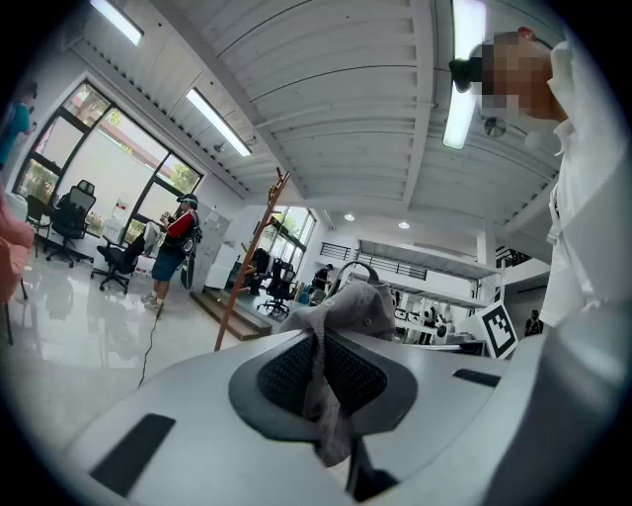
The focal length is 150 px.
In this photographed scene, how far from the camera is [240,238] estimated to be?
4.052 metres

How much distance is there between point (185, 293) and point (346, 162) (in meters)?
3.927

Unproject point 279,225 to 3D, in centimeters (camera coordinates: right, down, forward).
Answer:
(-146.0, -114.6, 584.8)

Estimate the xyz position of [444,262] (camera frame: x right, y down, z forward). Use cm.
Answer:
(165.4, 10.5, 156.9)

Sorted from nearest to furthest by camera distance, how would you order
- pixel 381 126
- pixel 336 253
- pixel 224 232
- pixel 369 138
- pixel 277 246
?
pixel 381 126, pixel 369 138, pixel 224 232, pixel 277 246, pixel 336 253

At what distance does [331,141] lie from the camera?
173.5 centimetres

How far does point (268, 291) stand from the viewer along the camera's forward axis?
10.284ft

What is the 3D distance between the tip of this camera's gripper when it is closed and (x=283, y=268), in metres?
3.433

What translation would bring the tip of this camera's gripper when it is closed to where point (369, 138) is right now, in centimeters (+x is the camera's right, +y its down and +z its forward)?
(65.1, -147.6, 139.9)

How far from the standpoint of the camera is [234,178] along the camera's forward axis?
334.3cm

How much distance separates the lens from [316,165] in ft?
7.426

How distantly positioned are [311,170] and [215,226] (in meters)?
2.354

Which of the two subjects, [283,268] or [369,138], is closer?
[369,138]

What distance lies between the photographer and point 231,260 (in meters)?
3.398

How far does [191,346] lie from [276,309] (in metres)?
2.262

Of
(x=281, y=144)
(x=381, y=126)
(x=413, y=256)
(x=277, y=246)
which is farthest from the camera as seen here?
(x=277, y=246)

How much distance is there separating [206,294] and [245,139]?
3192mm

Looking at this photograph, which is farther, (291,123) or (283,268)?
(283,268)

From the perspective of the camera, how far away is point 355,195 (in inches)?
104.62

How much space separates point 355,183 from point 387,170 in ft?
2.081

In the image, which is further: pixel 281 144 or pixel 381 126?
pixel 281 144

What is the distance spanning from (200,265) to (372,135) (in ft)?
12.527

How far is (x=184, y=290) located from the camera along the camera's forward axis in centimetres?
248.9

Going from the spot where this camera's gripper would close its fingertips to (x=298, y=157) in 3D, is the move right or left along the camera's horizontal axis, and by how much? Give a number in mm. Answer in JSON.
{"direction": "left", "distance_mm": 295}

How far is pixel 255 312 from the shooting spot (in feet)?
9.072

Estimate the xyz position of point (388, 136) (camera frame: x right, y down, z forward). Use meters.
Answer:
(0.852, -1.385, 1.387)

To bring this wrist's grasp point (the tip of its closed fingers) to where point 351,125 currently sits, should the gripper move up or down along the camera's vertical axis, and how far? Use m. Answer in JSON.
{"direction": "up", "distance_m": 1.577}
